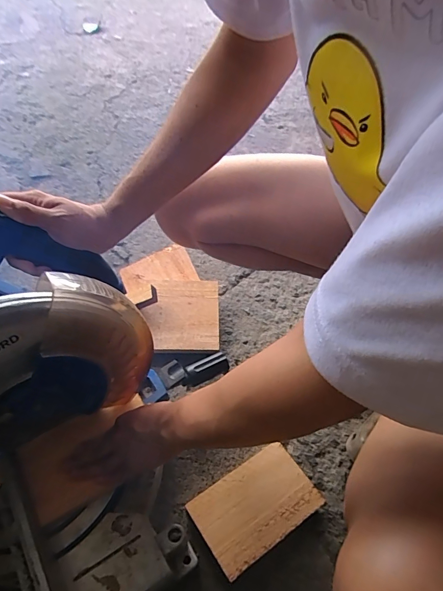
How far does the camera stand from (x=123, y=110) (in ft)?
4.296

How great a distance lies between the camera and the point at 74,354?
368 mm

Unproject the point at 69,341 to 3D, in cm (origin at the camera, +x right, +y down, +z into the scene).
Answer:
(-15.2, 4.8, 36.0)

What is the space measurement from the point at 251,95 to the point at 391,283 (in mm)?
343

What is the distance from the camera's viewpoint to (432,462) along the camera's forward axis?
0.234 m

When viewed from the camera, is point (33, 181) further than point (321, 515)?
Yes

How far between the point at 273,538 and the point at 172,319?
396mm

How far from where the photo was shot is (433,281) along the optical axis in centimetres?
13.5

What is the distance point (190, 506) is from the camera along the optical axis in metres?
0.490

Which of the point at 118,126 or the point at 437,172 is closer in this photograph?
the point at 437,172

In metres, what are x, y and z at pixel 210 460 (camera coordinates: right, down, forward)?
(-0.018, 0.266, 0.555)

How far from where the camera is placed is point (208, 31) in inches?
73.77

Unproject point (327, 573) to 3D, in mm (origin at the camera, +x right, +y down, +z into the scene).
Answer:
(145, 381, 457)

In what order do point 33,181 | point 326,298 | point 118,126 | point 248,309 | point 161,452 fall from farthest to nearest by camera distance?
point 118,126 → point 33,181 → point 248,309 → point 161,452 → point 326,298

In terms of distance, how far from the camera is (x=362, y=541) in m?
0.213

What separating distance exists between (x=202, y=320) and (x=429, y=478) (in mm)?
502

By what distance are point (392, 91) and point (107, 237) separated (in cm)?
33.1

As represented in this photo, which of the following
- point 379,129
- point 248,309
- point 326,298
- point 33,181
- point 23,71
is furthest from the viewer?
point 23,71

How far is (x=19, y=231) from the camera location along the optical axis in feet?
1.264

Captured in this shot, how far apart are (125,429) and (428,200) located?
0.397 metres

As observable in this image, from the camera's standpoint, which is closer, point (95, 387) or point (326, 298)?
point (326, 298)

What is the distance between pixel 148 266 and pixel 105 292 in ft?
1.310

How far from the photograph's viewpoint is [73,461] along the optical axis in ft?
1.460
